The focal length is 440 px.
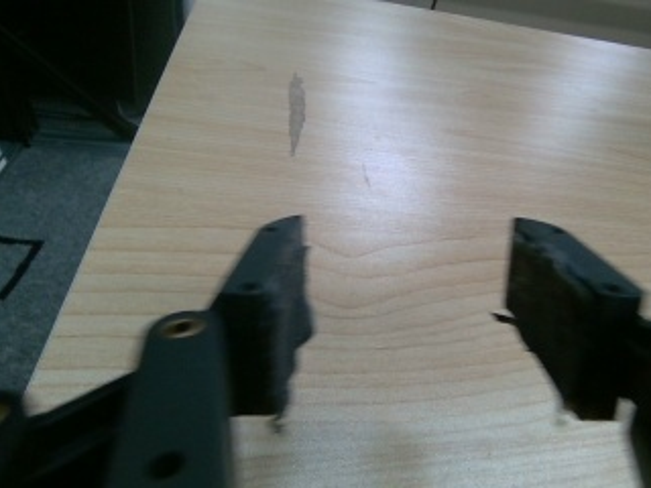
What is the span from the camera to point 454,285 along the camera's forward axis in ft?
0.555

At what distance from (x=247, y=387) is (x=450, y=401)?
3.13 inches

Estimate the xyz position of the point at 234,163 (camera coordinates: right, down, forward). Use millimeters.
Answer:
(-41, -37, 206)

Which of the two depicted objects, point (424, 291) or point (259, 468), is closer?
point (259, 468)

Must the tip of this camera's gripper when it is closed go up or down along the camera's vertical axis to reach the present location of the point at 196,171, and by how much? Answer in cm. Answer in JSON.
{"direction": "up", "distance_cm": 3.4}

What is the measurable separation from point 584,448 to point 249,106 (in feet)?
0.712

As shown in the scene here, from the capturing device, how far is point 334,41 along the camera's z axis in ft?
1.090

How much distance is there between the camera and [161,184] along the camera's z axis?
0.189m

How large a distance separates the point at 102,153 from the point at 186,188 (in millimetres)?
1156

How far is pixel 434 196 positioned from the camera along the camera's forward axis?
0.689 ft

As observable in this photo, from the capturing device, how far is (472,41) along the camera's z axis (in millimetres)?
387

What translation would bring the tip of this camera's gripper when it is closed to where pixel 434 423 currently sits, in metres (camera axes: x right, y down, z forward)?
(0.012, 0.051, 0.018)

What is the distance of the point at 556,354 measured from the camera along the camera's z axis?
0.264ft

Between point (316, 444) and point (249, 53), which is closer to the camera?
point (316, 444)

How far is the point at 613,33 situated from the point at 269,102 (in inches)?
68.84

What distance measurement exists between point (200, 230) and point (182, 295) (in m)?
0.031

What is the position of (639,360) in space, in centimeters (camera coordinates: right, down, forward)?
(5.0, 1.9, 6.6)

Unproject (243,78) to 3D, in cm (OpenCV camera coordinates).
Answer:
(-4.8, -9.9, 26.7)

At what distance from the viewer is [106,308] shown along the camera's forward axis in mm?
143

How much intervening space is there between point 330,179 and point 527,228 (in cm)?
12.4

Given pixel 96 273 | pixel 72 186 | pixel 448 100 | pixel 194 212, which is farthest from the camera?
pixel 72 186

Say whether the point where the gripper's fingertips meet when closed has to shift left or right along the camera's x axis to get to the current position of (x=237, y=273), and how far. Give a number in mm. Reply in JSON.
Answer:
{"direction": "left", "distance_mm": 35}

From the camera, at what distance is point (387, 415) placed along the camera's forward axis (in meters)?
0.128

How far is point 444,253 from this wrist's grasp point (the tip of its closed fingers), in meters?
0.078

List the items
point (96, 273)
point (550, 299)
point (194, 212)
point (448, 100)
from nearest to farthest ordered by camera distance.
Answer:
point (550, 299) → point (96, 273) → point (194, 212) → point (448, 100)

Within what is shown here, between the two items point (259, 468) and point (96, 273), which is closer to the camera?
point (259, 468)

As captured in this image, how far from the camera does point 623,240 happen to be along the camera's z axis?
0.673 ft
